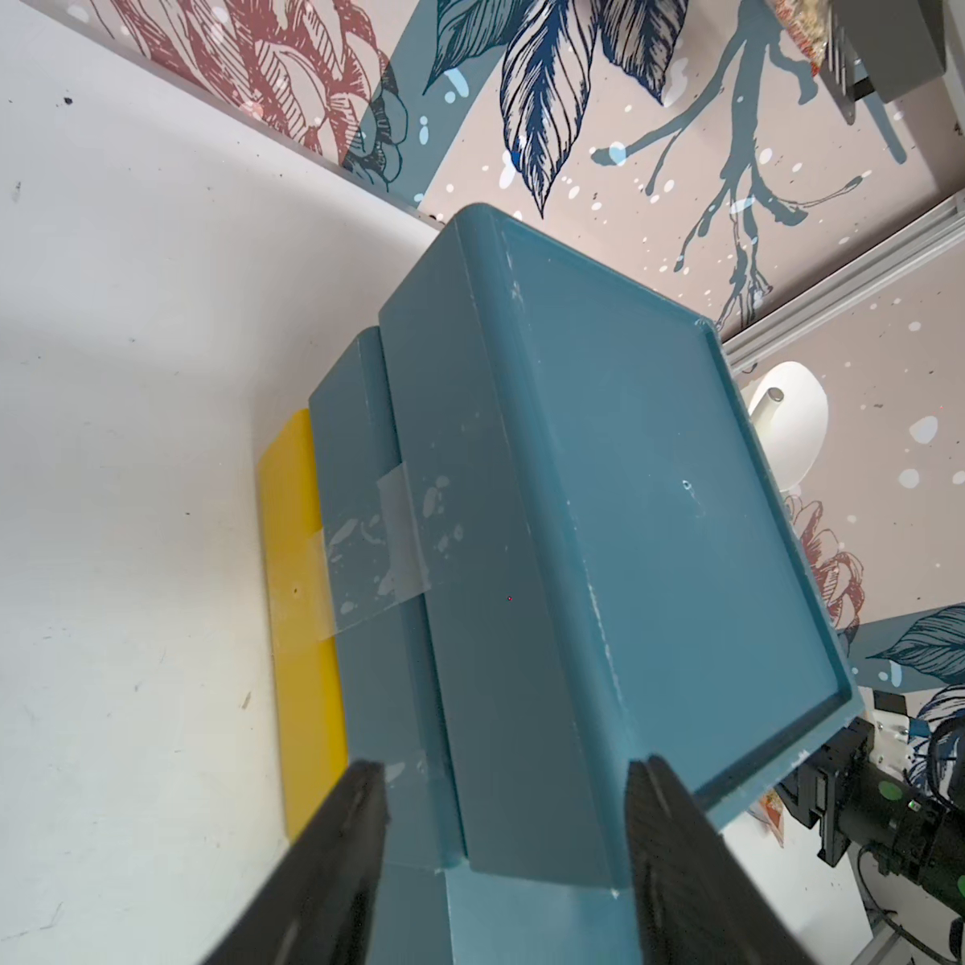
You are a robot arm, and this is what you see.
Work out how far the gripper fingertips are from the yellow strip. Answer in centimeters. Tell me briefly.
Measured from the fingertips, the yellow strip is 19.5 cm away.
